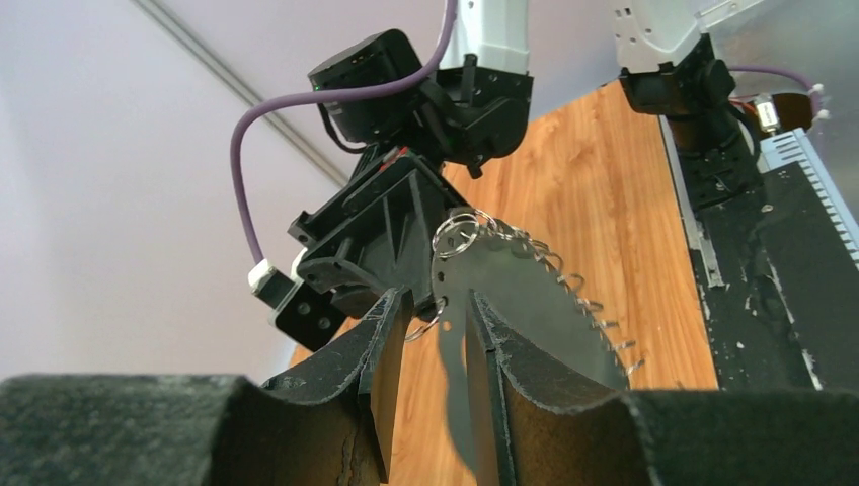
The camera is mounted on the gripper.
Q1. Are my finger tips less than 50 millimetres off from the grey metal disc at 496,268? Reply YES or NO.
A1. YES

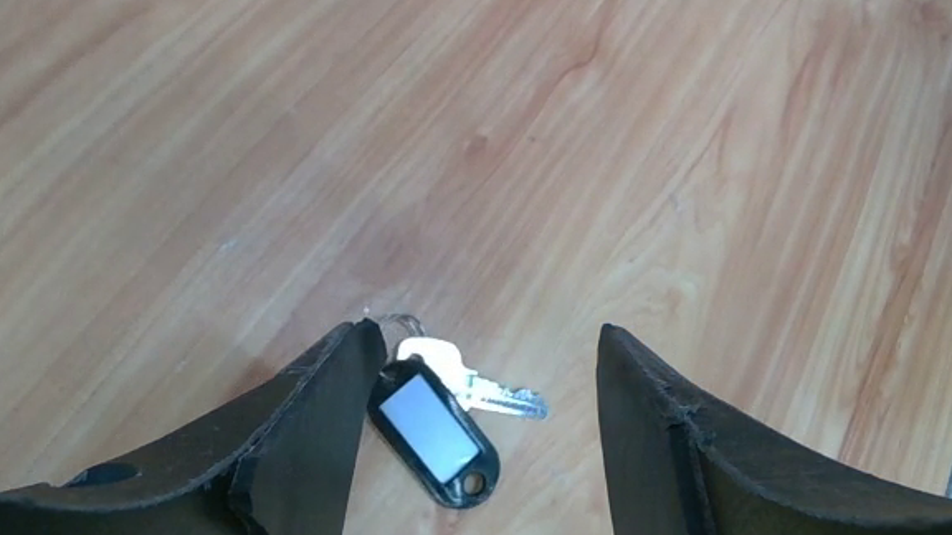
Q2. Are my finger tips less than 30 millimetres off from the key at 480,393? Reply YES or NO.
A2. NO

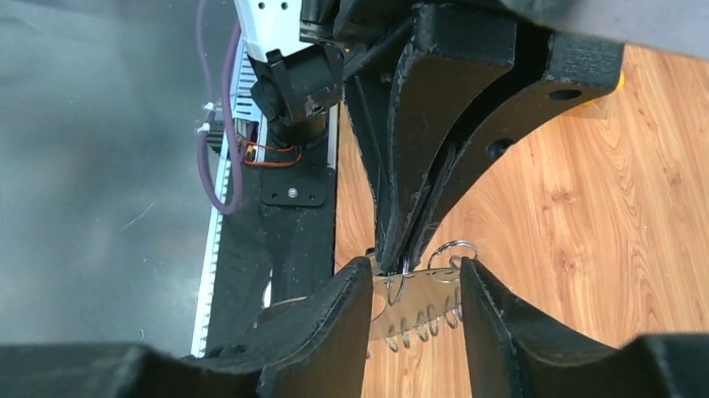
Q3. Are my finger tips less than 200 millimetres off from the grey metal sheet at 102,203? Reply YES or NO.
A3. NO

